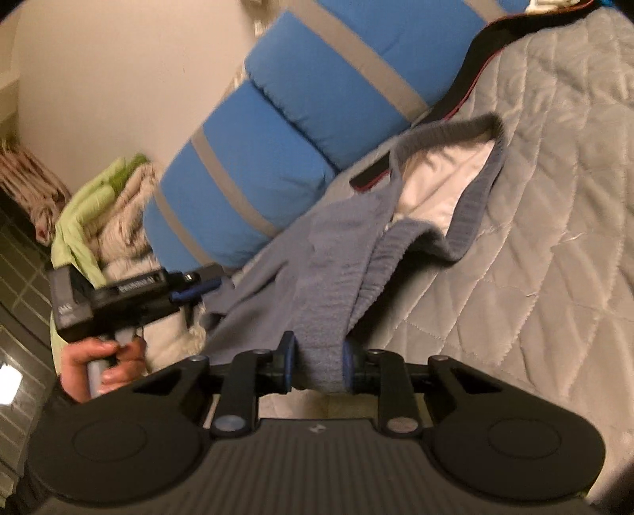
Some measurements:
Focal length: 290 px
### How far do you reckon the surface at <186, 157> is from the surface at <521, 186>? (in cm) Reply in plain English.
About 68.4 cm, straight-line.

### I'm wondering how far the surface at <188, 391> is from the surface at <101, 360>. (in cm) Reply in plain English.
Around 24.2 cm.

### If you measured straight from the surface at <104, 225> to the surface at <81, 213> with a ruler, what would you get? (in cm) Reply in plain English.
Somewhere around 11.7 cm.

